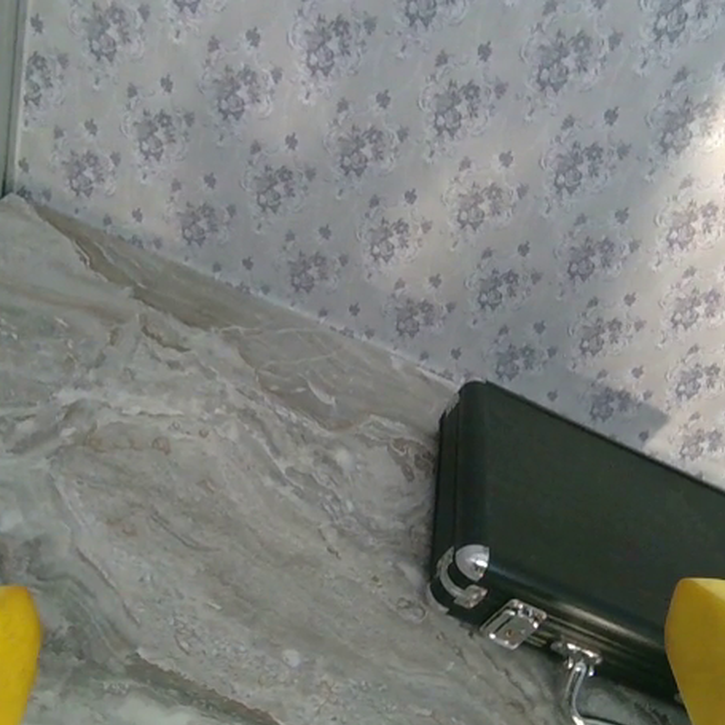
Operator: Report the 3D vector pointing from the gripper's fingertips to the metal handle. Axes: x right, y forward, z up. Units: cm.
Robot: (15.3, 30.5, -14.2)
